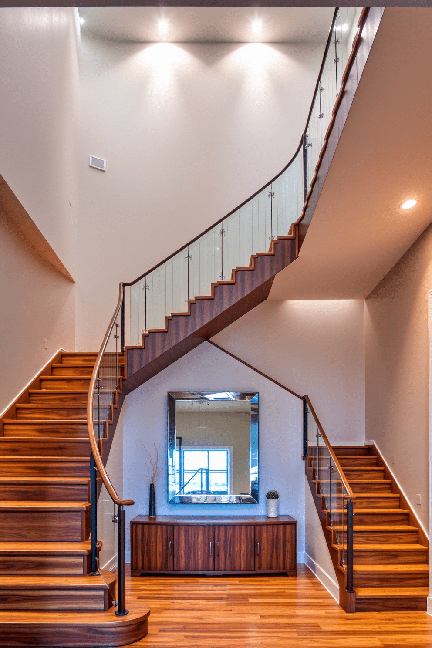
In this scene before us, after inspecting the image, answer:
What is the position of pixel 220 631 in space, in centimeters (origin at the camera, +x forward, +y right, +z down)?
(485, 4, 270)

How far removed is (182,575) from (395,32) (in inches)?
252

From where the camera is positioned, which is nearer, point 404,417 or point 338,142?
point 338,142

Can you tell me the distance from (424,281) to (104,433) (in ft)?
12.9

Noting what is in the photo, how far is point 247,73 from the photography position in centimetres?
959

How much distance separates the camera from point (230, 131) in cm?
948

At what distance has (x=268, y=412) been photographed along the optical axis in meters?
8.03

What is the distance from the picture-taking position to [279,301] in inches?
346

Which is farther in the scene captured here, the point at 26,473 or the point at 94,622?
the point at 26,473

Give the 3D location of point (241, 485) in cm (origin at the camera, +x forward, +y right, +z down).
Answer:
(783, 36, 229)

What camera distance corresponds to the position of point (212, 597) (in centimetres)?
598

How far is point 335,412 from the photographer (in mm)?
8547

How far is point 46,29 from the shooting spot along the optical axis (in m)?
7.00

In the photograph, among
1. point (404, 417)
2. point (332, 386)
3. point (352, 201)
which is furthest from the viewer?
point (332, 386)

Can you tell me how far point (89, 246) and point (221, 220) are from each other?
268cm

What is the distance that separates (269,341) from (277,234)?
202 centimetres

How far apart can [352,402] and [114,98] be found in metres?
6.42

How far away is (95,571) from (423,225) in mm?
4799

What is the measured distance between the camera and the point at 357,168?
4875 mm

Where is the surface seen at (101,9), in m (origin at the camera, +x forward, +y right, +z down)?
(8.98, -1.86, -5.12)

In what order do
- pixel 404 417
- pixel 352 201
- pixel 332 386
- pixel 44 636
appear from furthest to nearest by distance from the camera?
pixel 332 386 → pixel 404 417 → pixel 352 201 → pixel 44 636

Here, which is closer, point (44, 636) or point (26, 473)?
point (44, 636)

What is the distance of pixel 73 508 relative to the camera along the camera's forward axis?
4.82 metres
